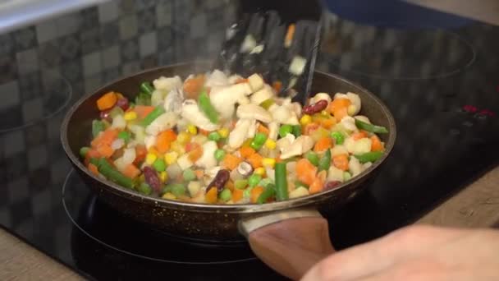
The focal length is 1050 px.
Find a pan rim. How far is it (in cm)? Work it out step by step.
Position in the image: (217, 206)
Edge pixels: (67, 157), (382, 162)
Apparent span = √((382 - 67)² + (162 - 157)²) = 315 px
Real span ≈ 25.0 cm
Distance = focal length · real span / apparent span = 1050 · 25.0 / 315 = 83.3 cm
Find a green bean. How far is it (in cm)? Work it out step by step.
Position in the image: (113, 174)
Edge pixels: (98, 163), (132, 187)
Apparent span = √((132 - 98)² + (187 - 163)²) = 42 px
Real span ≈ 3.7 cm
Distance = focal length · real span / apparent span = 1050 · 3.7 / 42 = 92.5 cm
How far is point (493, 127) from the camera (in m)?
1.08
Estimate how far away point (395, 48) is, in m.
1.28
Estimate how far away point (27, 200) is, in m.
0.95
